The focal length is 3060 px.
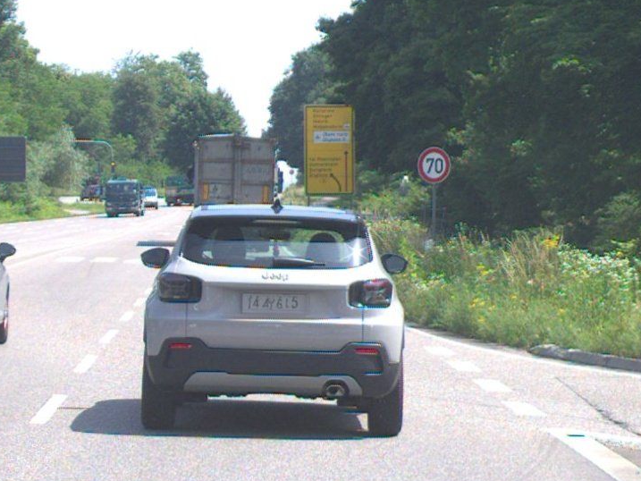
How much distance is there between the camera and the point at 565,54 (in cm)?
5403

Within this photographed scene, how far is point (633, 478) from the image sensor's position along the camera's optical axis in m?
18.2

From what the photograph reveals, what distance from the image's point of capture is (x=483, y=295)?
123 feet

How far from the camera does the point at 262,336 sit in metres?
19.6

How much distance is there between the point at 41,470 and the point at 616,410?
843cm

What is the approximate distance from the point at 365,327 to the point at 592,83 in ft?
101

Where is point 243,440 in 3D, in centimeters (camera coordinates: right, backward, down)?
(-52, -2052, 133)

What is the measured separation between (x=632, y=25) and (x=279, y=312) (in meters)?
30.4

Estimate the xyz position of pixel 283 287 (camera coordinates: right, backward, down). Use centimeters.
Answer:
(-23, -1959, 30)

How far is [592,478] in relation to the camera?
18228 millimetres

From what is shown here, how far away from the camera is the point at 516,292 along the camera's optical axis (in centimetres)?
3733

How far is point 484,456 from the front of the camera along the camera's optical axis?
19828mm

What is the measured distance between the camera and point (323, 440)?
20.8 metres

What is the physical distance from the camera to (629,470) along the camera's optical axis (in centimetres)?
1891

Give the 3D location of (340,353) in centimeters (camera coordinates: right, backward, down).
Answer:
(12, -1960, 72)
